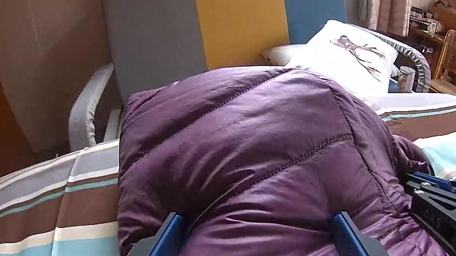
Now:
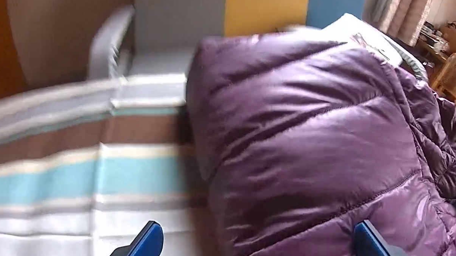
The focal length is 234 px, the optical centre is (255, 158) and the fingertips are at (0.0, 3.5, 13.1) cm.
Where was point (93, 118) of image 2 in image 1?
[53, 196]
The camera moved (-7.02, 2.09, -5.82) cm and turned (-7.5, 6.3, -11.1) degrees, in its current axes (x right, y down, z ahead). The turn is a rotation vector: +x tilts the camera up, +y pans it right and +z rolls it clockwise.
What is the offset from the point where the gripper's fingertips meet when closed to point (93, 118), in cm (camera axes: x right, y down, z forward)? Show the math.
Match in image 1: (53, 196)
Lens distortion: too large to triangulate
Estimated depth: about 23.0 cm
Right of the camera: about -19.6 cm
Down from the camera: about -4.8 cm
From the fingertips = (right, down, depth) - fingertips = (-19.6, -4.8, 23.0) - (0.0, 3.5, 13.1) = (-19.6, -8.3, 9.9) cm
Would the fingertips close on that exact spot? no
